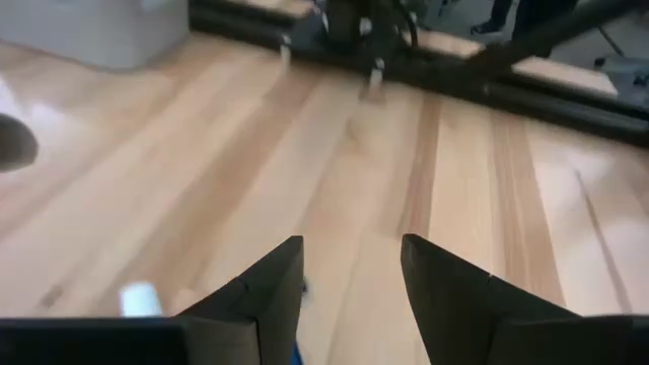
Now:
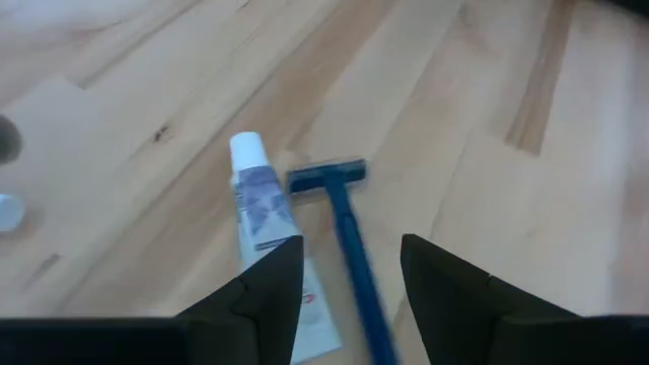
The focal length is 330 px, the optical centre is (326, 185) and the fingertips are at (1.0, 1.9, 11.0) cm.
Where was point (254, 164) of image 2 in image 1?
[146, 314]
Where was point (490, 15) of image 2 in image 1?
[372, 127]
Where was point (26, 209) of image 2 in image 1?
out of view
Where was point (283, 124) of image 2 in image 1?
[181, 264]
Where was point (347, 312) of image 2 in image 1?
out of view
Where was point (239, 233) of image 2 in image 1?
out of view
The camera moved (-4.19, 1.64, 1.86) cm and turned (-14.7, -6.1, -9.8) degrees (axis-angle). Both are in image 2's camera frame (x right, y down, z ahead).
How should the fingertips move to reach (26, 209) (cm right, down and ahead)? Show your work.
Same point in image 1: out of view, so can't triangulate
Depth by eye ≈ 14.5 cm
Right of the camera ≈ -13.4 cm
Down from the camera ≈ 1.0 cm
From the fingertips = (right, down, depth) - fingertips = (-13.4, 1.0, 14.5) - (1.0, 1.9, 11.0) = (-14.4, -0.9, 3.5) cm
If I closed now, would that point be between the fingertips? no
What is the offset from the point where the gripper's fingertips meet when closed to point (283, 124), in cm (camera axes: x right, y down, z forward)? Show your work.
Same point in image 1: (181, 264)
Lens distortion: small
With the camera's turn undone = (181, 264) rotated by (14.7, 6.1, 9.8) degrees = (220, 156)
Shift in x = 220 - 283 = -63 px
Pixels from centre = 220 - 326 = -106 px
Depth = (focal length * move right - pixels from centre * move ahead) / shift = (330 * (-4.19) - (-106) * 1.86) / (-63) = (-1382.7 - (-197.16)) / (-63) = -1185.54 / (-63) = 18.8 cm
Right of the camera = (x - centre x) * depth / focal length = (283 - 326) * 18.8 / 330 = -2.4 cm
Down from the camera = (y - centre y) * depth / focal length = (124 - 185) * 18.8 / 330 = -3.5 cm
From the fingertips = (right, down, depth) - fingertips = (-2.4, -3.5, 18.8) - (1.0, 1.9, 11.0) = (-3.4, -5.4, 7.8) cm
If I closed now, would that point be between the fingertips? no
